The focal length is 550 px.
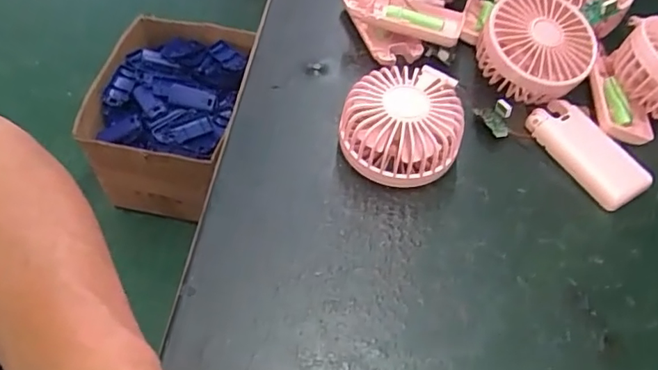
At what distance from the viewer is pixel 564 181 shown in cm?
41.4

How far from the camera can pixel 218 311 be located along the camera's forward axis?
343mm

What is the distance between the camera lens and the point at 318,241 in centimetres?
37.2

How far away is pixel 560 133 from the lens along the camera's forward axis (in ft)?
1.38

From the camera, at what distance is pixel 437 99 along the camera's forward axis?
15.35 inches

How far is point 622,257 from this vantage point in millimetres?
378

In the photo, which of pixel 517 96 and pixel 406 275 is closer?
pixel 406 275

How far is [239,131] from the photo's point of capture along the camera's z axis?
42.6 centimetres

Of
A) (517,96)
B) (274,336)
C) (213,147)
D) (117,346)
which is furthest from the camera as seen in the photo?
(213,147)

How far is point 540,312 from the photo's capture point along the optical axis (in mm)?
351

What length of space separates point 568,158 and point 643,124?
7.8 cm

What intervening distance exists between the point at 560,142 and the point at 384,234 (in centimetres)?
15.8

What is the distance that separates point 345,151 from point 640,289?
0.717 feet

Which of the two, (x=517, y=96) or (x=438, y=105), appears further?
(x=517, y=96)

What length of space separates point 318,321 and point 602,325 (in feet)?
0.59

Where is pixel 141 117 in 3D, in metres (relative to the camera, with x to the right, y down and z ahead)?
(-0.366, -0.132, 1.077)

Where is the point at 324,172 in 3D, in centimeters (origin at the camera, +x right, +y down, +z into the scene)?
(-0.3, -0.9, 40.8)

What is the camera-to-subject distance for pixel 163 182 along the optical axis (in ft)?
3.48

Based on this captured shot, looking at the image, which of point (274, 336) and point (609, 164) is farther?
point (609, 164)

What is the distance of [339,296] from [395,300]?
0.118 feet

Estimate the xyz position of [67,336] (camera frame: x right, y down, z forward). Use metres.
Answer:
(-0.119, 0.069, 0.252)

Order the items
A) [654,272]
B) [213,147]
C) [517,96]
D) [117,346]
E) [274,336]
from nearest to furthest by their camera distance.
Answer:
[117,346] < [274,336] < [654,272] < [517,96] < [213,147]

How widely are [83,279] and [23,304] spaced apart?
28 millimetres
